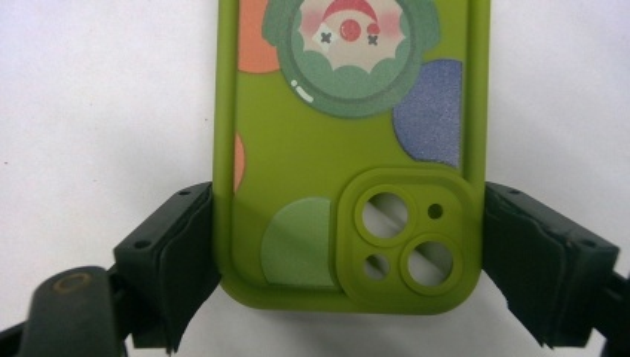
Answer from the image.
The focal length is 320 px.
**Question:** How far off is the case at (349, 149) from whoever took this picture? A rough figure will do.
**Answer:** About 81 mm.

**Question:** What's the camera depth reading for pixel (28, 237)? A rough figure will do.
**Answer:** Maybe 101 mm.

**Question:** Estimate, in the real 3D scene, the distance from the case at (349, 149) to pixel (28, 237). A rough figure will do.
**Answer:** 104 mm or so.

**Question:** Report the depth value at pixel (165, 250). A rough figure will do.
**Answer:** It's roughly 60 mm from the lens.

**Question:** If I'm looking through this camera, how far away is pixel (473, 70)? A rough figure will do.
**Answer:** That's 79 mm.

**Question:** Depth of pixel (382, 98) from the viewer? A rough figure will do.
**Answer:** Estimated at 80 mm.

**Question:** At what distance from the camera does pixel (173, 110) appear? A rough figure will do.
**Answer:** It's 100 mm away.

